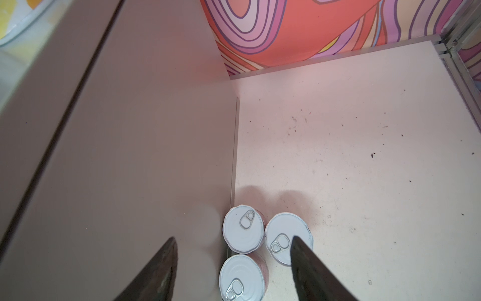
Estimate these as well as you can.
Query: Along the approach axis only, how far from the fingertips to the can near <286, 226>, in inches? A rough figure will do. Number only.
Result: 5
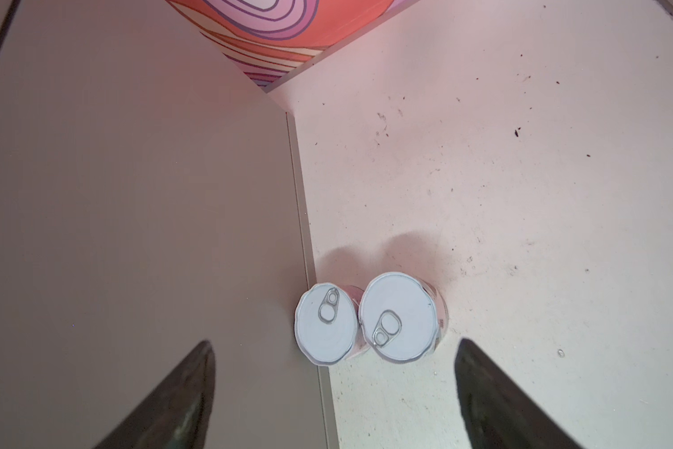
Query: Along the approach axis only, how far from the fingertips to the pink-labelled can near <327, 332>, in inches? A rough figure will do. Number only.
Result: 6
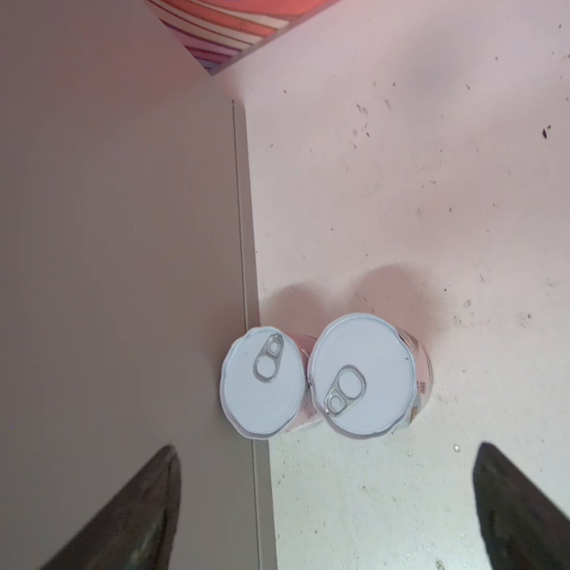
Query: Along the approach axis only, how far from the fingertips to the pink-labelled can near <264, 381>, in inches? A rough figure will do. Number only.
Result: 5
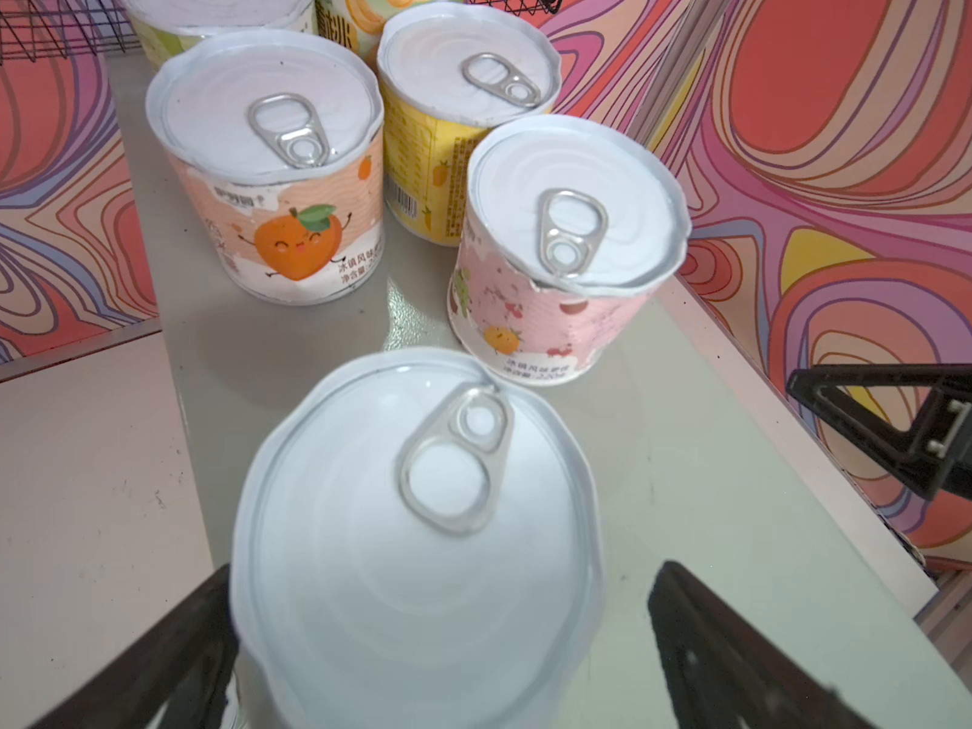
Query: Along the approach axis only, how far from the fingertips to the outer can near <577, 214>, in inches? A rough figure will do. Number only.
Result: 3
